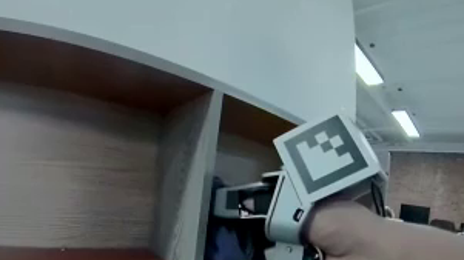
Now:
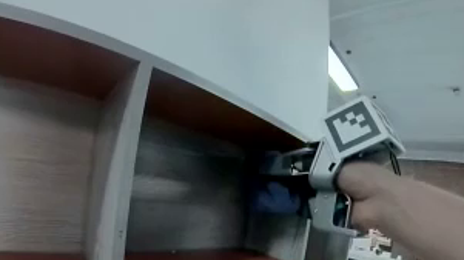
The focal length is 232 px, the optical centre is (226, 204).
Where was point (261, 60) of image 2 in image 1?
[295, 68]
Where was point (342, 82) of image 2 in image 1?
[368, 76]
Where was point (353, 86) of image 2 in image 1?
[379, 80]
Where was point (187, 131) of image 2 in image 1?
[234, 138]
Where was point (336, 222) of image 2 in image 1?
moved
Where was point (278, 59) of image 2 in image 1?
[309, 65]
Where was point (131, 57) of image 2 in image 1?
[205, 85]
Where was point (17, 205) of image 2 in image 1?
[93, 208]
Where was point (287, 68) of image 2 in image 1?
[318, 73]
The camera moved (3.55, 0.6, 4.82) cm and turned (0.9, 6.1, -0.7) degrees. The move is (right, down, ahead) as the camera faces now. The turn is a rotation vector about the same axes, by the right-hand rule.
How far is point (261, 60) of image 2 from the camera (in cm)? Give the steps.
Match in image 1: (295, 68)
Lens distortion: too large to triangulate
Depth: about 47.0 cm
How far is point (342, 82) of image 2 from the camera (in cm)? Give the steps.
Match in image 1: (368, 76)
Lens distortion: too large to triangulate
Depth: about 210.8 cm
